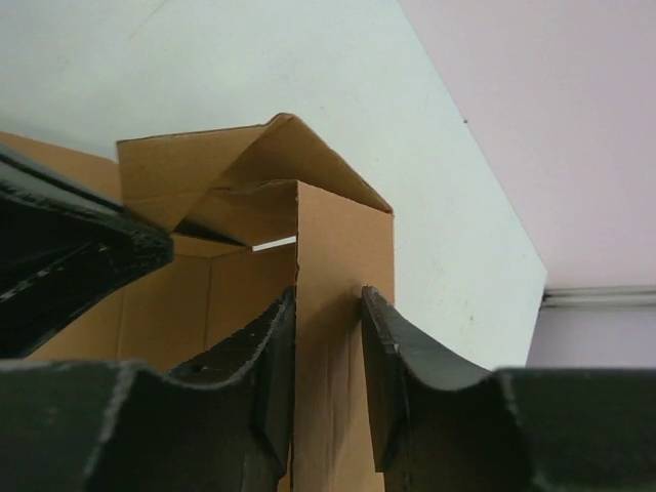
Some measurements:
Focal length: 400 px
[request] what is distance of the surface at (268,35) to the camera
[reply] That's 374 mm.
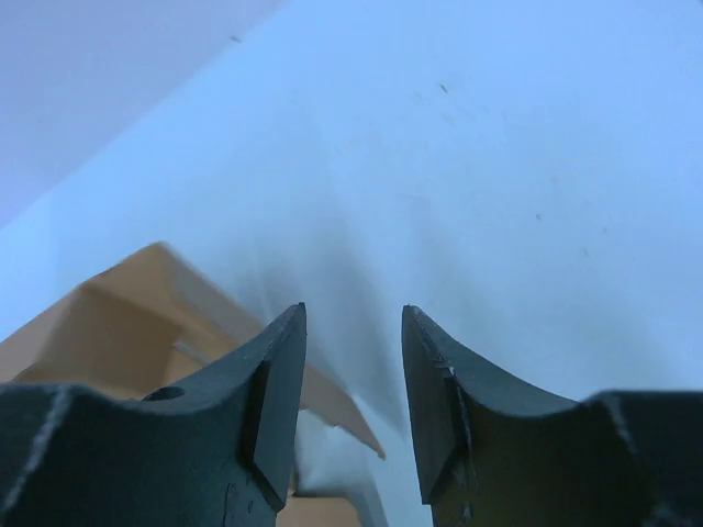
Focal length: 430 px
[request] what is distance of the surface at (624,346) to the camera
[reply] That's 257 mm.
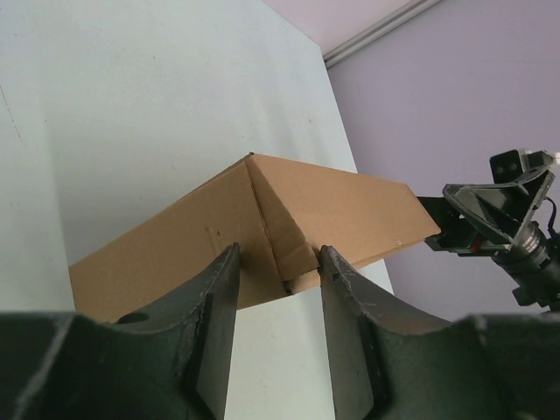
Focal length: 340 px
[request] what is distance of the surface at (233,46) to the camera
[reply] That's 514 mm.
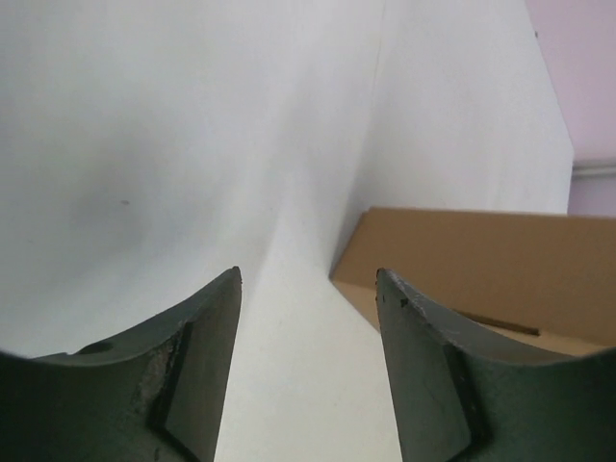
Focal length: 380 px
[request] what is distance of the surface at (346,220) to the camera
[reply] That's 253 mm.
